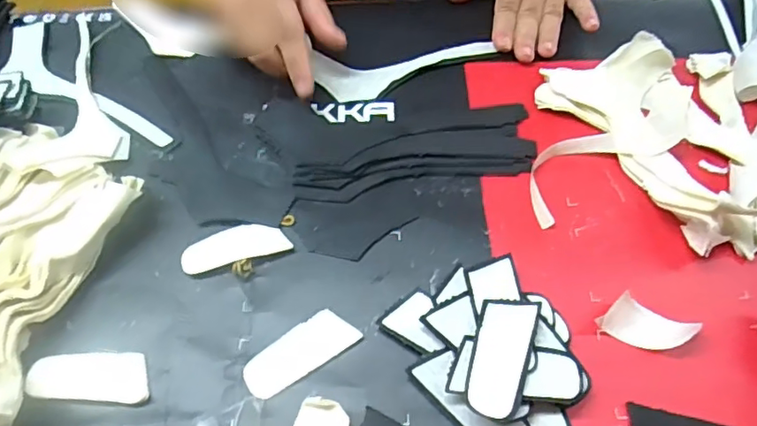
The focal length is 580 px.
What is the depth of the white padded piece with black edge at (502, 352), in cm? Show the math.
Opposite edges: (513, 301), (488, 418)
True span ≈ 6.7 cm
Span in pixels = √((513 − 488)² + (418 − 301)²) = 120 px
Depth = focal length × true span / span in pixels = 580 × 6.7 / 120 = 32.4 cm
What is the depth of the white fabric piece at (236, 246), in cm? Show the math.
Opposite edges: (180, 263), (285, 235)
True span ≈ 7.1 cm
Span in pixels = √((285 − 180)² + (263 − 235)²) = 109 px
Depth = focal length × true span / span in pixels = 580 × 7.1 / 109 = 37.8 cm
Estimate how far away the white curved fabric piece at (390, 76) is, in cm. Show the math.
Opposite edges: (312, 62), (497, 52)
True span ≈ 14.8 cm
Span in pixels = √((497 − 312)² + (62 − 52)²) = 185 px
Depth = focal length × true span / span in pixels = 580 × 14.8 / 185 = 46.4 cm
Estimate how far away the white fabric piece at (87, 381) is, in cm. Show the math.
Opposite edges: (25, 378), (148, 378)
True span ≈ 7.1 cm
Span in pixels = 148 − 25 = 123 px
Depth = focal length × true span / span in pixels = 580 × 7.1 / 123 = 33.5 cm
